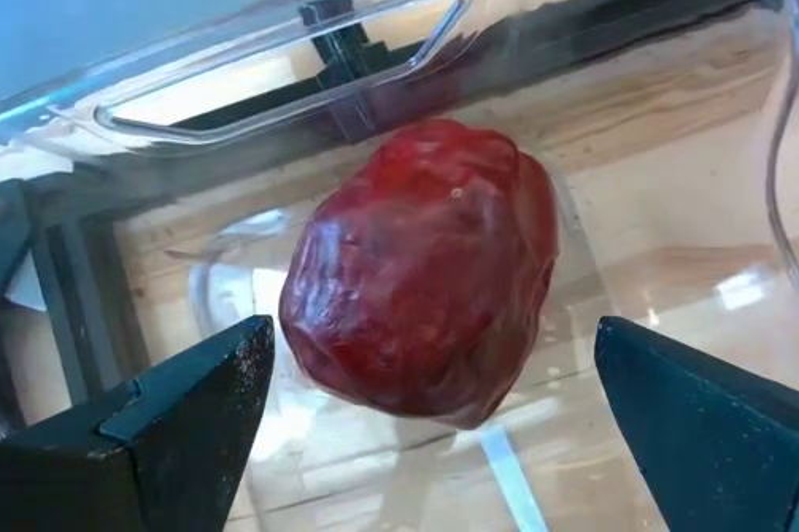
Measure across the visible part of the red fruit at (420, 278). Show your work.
True size ≈ 7.6 cm
Edges: (379, 411), (468, 126)
Size in pixels = sqrt((468 - 379)^2 + (411 - 126)^2) = 299 px
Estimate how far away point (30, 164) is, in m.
0.179
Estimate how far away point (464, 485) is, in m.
0.186
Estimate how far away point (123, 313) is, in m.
0.191
